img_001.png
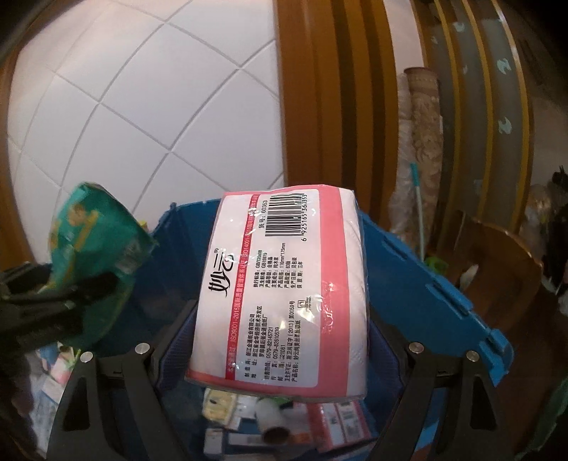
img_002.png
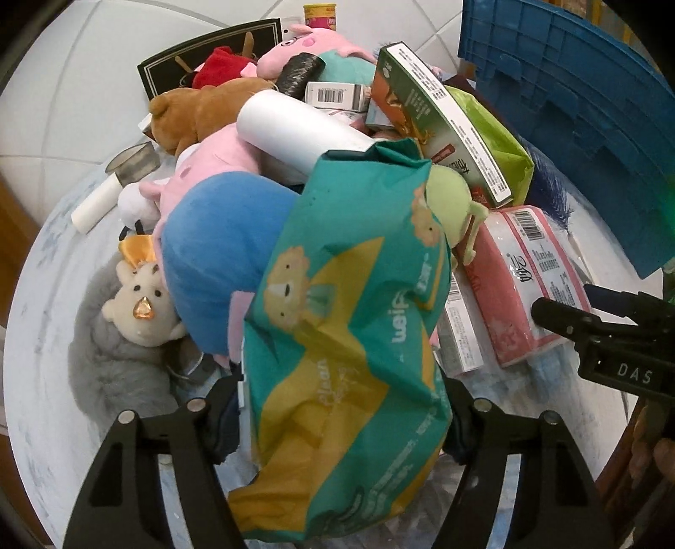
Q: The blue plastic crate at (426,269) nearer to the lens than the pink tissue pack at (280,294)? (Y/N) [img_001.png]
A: N
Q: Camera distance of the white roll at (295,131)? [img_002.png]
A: Its depth is about 13.8 cm.
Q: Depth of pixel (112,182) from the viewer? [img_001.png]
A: Its depth is about 67.7 cm.
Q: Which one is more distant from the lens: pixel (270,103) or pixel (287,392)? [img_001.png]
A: That would be pixel (270,103).
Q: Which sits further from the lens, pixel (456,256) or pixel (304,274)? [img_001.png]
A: Pixel (456,256).
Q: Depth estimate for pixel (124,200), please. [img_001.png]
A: Roughly 72.9 cm from the viewpoint.
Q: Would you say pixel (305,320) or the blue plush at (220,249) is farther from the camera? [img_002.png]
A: The blue plush at (220,249) is deeper.
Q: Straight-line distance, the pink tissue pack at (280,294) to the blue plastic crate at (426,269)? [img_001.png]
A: Straight line: 21.7 cm.
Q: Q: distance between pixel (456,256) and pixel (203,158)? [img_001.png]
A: Just about 111.2 cm.
